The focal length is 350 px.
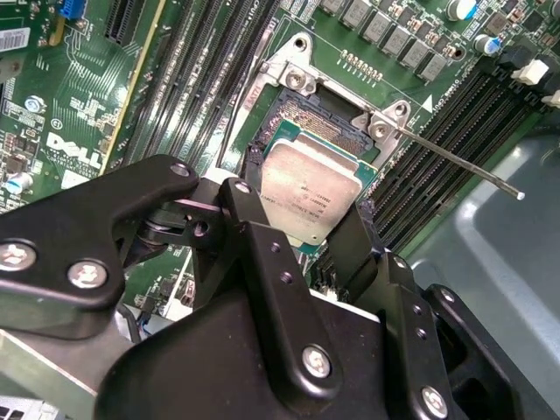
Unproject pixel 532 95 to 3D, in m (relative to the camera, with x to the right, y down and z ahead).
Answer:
(0.109, -0.048, 0.147)

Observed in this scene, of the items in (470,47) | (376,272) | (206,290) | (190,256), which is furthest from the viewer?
(190,256)

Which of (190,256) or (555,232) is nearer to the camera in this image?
(555,232)

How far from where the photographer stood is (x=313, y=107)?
158 millimetres

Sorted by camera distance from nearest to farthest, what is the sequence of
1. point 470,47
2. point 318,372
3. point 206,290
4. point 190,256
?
point 318,372
point 206,290
point 470,47
point 190,256

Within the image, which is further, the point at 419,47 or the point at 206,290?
the point at 419,47

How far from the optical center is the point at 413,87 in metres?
0.157

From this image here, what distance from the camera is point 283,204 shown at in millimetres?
148

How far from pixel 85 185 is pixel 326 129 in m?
0.113

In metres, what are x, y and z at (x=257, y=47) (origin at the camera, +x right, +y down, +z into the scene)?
(-0.009, -0.068, 0.147)

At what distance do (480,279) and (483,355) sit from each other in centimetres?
7.7

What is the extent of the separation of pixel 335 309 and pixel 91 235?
0.198 ft

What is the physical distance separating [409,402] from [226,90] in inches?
5.35

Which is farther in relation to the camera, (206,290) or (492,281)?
(492,281)

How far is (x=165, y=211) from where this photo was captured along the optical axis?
10.0 cm

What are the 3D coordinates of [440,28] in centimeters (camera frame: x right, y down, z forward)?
(6.8, -7.5, 14.5)

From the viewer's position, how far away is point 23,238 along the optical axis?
0.060 meters

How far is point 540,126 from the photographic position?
16.7 centimetres

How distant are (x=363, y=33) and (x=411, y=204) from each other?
0.091 m

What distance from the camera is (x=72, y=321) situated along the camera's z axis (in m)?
0.057

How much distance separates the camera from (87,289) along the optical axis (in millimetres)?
59

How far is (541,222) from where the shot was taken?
0.494 feet

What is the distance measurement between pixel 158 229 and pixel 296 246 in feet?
0.252
